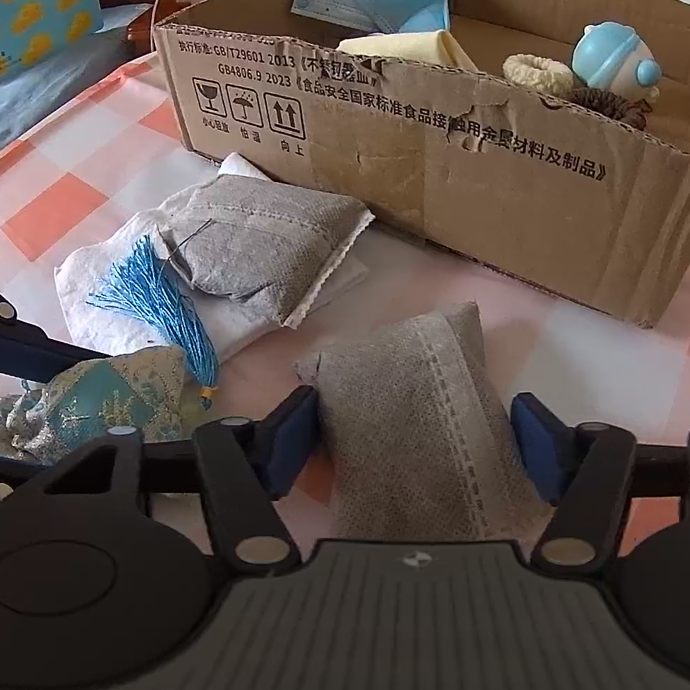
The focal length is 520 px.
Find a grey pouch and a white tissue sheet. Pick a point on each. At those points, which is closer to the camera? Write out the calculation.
Grey pouch: at (417, 426), depth ~ 13.1 cm
White tissue sheet: at (96, 329), depth ~ 17.7 cm
Comparison: 13.1 < 17.7
Closer: grey pouch
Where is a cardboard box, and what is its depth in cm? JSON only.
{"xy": [594, 210], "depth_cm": 16.0}
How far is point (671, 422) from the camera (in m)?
0.161
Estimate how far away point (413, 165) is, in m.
0.188
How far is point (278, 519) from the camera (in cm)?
6.4
